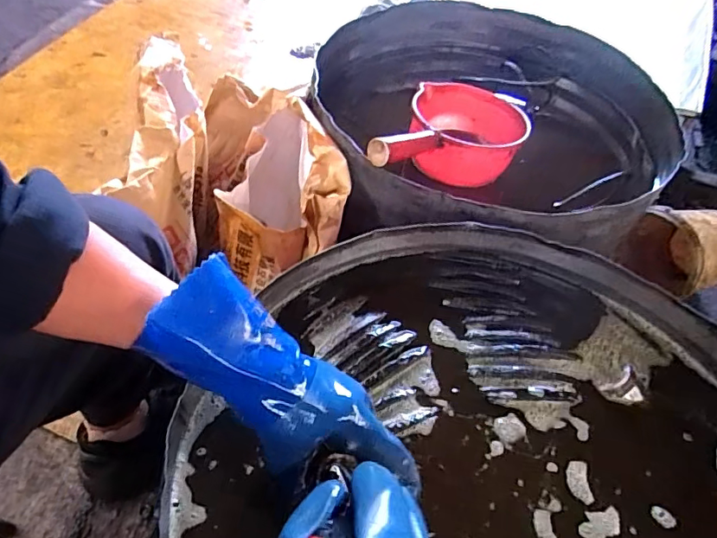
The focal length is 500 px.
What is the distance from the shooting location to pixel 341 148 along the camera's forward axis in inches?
25.24

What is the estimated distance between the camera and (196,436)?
0.449 metres

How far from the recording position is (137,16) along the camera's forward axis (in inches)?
56.64

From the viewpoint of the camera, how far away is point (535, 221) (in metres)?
0.589

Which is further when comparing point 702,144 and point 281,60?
point 281,60

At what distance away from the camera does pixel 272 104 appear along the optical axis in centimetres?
83.3

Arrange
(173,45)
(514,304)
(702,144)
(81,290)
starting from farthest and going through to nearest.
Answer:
(702,144) → (173,45) → (514,304) → (81,290)

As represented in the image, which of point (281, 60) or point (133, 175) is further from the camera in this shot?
point (281, 60)

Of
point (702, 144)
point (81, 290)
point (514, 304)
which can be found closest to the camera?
point (81, 290)

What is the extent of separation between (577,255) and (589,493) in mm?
234

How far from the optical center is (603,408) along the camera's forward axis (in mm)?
497

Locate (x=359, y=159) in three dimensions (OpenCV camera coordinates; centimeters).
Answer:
(0.0, -13.5, 62.4)

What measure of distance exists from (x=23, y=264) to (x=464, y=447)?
38.3 centimetres

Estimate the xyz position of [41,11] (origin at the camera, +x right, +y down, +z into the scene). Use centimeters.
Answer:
(-95.5, -77.4, 145.2)

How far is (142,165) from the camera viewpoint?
654 millimetres

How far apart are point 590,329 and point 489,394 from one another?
0.457 feet

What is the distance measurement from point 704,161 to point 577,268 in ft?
2.529

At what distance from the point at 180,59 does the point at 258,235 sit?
362 millimetres

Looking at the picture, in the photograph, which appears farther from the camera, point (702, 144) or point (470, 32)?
point (702, 144)

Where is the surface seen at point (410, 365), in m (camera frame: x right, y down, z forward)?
(0.051, 0.095, 0.504)

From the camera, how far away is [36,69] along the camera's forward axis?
1.261m

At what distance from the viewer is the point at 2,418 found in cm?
35.5

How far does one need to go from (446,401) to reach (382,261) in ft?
0.578
